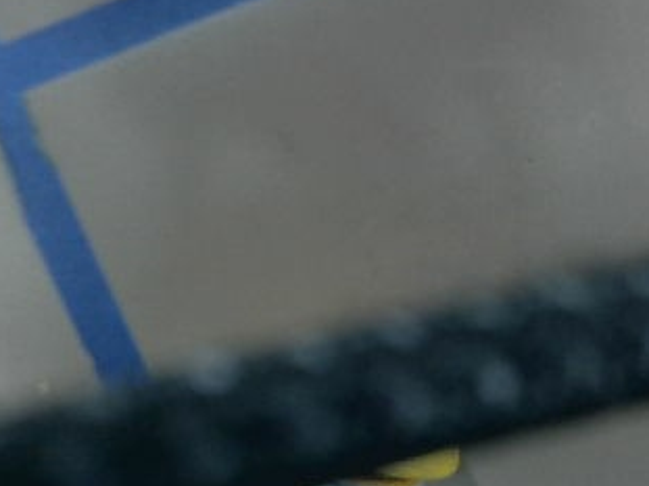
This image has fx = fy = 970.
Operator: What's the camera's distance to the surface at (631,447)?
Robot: Approximately 0.211 metres
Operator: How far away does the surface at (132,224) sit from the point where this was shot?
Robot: Approximately 0.202 metres
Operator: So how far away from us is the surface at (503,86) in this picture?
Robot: Approximately 0.203 metres
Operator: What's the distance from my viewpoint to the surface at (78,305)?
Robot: Approximately 0.202 metres
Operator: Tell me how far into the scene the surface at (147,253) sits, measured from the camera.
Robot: Approximately 0.202 metres
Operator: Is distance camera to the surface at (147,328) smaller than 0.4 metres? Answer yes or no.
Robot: Yes
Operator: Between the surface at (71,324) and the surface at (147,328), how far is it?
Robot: Approximately 0.015 metres
